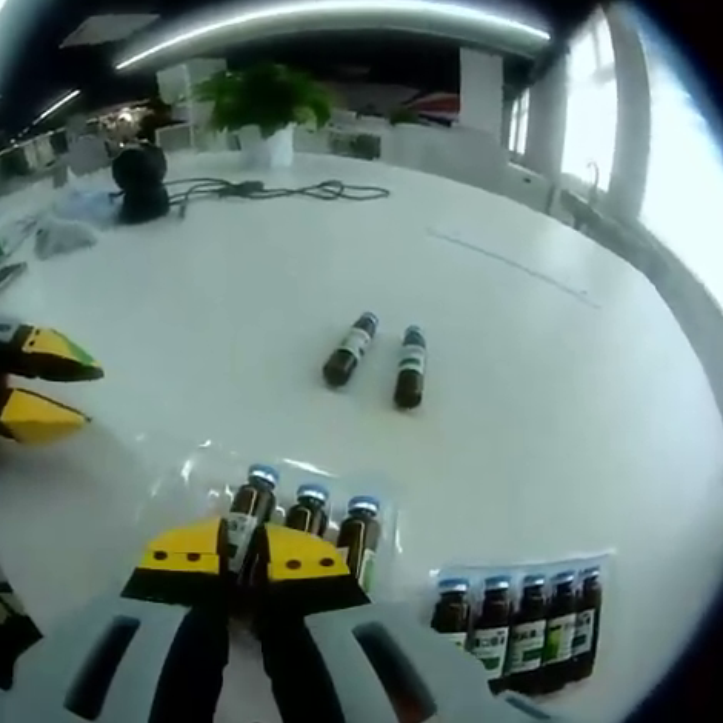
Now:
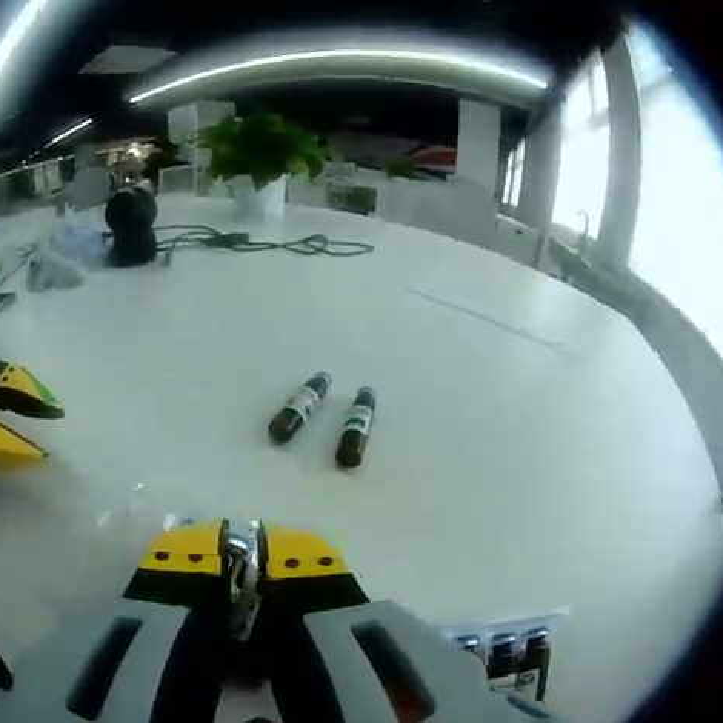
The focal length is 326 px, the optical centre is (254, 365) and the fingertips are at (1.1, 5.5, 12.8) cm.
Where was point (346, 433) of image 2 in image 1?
[402, 373]
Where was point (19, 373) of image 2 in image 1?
[47, 335]
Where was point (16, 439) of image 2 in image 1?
[52, 406]
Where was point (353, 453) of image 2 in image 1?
[411, 393]
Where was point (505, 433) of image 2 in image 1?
[545, 374]
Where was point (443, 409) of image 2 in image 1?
[487, 349]
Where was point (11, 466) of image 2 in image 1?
[47, 438]
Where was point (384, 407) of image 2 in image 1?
[433, 346]
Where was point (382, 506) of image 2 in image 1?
[444, 446]
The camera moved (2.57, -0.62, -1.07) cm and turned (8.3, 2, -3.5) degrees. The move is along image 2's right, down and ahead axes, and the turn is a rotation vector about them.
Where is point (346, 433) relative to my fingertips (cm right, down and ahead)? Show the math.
Match in image 1: (402, 373)
Lens distortion: too large to triangulate
Depth by eye ≈ 20.0 cm
Right of the camera ≈ 5.9 cm
Down from the camera ≈ 4.3 cm
Offset = (right, down, depth) - fingertips = (5.9, 4.3, 20.0) - (1.1, 5.5, 12.8) = (4.8, -1.2, 7.2) cm
Would closing now pinch that exact spot? no
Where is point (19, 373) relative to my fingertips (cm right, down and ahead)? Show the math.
Match in image 1: (47, 335)
Lens distortion: too large to triangulate
Depth by eye ≈ 17.5 cm
Right of the camera ≈ -15.6 cm
Down from the camera ≈ 0.5 cm
Offset = (right, down, depth) - fingertips = (-15.6, 0.5, 17.5) - (1.1, 5.5, 12.8) = (-16.7, -5.0, 4.7) cm
Would closing now pinch that exact spot? no
